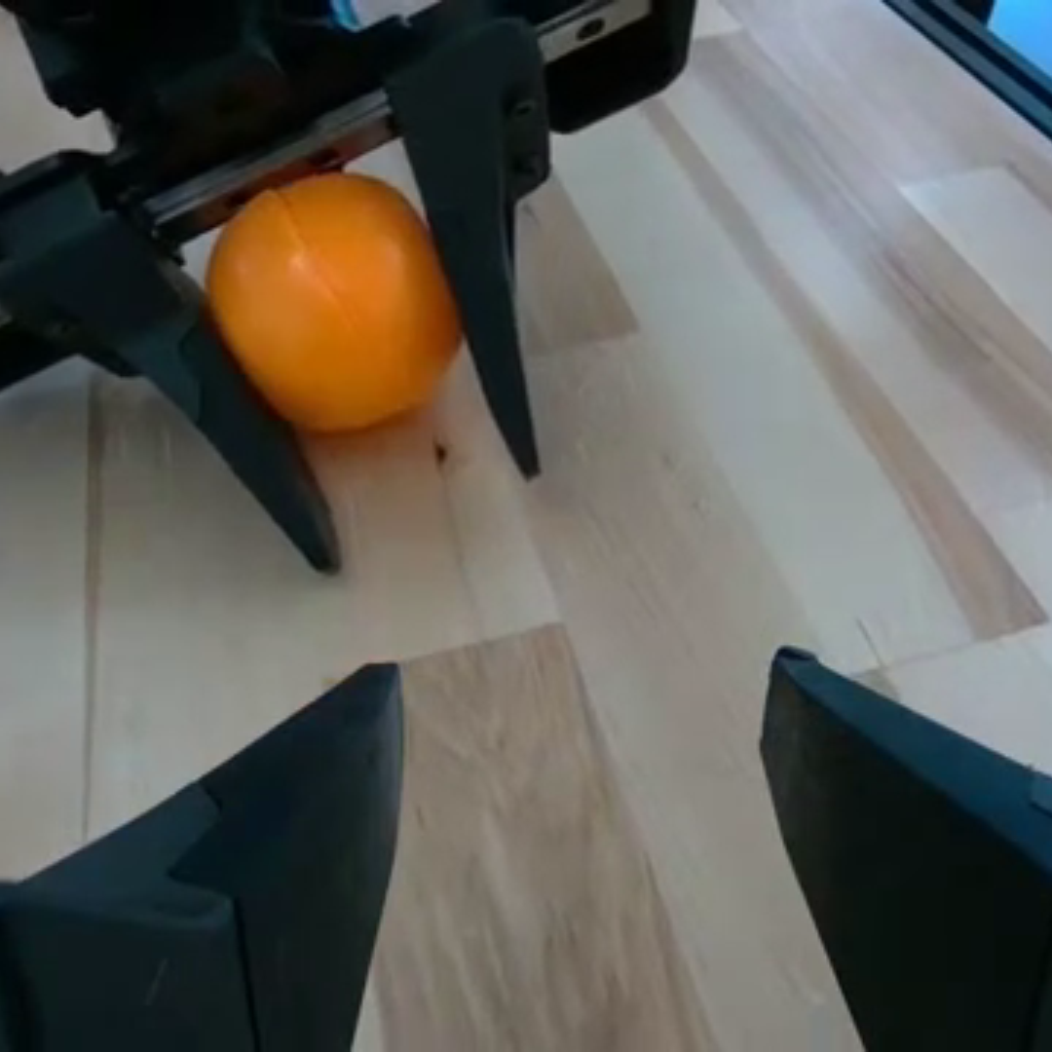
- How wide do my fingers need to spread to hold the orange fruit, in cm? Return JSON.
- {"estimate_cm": 4.3}
